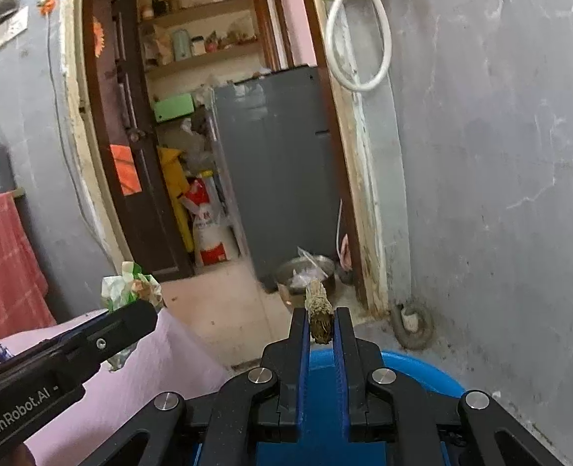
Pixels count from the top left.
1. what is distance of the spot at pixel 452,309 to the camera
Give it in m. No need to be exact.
0.72 m
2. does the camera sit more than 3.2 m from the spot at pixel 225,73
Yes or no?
no
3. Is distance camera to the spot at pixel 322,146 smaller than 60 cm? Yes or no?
no
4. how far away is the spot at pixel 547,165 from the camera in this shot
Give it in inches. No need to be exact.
13 in
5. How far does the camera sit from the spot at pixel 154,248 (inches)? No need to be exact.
60 in
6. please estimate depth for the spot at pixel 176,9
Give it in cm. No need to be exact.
154 cm
